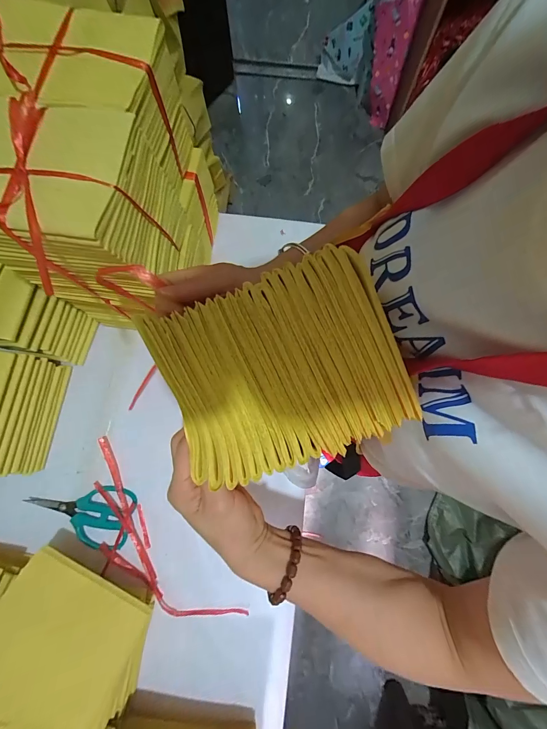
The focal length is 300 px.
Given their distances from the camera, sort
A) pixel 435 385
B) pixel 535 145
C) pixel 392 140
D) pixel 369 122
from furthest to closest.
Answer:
pixel 369 122
pixel 392 140
pixel 435 385
pixel 535 145

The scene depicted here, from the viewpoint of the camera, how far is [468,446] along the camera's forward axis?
168mm

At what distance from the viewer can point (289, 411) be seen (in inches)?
7.14

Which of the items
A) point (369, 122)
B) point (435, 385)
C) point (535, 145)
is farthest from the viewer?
point (369, 122)

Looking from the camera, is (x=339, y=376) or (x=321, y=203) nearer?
(x=339, y=376)

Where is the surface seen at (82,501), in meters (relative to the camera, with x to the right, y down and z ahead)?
(-0.280, 0.202, 0.434)

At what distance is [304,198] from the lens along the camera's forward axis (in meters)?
1.61

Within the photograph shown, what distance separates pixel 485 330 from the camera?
0.15m

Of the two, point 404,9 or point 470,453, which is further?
point 404,9

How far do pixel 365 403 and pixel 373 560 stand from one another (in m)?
0.18

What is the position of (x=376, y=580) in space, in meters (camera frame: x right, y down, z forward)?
(0.086, 0.181, 0.248)

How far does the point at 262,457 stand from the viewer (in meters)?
0.18

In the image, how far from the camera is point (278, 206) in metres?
1.64

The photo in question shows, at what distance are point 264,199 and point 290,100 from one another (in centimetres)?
82.4

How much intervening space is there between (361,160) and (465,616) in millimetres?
1997

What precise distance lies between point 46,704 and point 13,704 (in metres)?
0.03

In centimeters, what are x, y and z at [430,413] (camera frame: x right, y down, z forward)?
(9.9, 3.1, 18.7)

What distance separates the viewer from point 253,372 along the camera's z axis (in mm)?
182

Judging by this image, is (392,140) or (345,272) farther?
(392,140)

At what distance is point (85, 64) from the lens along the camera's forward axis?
0.27 meters

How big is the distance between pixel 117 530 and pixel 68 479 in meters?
0.11

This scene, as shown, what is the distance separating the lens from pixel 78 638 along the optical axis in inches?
13.48

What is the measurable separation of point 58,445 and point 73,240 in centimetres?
34.8
